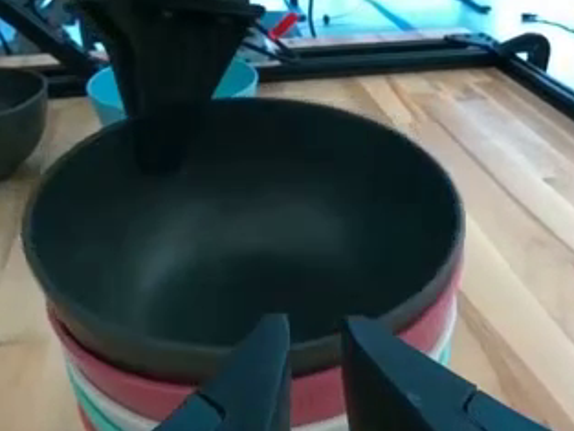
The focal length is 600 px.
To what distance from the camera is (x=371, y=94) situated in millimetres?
703

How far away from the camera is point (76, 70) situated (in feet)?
2.342

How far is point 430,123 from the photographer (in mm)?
627

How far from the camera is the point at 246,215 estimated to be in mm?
278

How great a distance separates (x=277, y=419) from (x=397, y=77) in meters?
0.714

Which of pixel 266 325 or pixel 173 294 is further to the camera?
pixel 173 294

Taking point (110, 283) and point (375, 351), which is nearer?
point (375, 351)

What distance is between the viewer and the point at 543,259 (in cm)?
42.3

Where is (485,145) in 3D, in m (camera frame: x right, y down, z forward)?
(0.190, -0.067, 0.582)

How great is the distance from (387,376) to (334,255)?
183mm

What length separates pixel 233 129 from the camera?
26.7 cm

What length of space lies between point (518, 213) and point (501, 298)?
112mm

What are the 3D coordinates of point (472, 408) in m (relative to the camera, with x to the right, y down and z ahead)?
(0.022, 0.023, 0.072)

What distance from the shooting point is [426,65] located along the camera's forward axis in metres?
0.766

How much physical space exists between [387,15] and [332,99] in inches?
130.72

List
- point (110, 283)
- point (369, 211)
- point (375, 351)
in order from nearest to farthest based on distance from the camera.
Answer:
point (375, 351), point (110, 283), point (369, 211)

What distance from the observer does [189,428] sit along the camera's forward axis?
0.209 ft
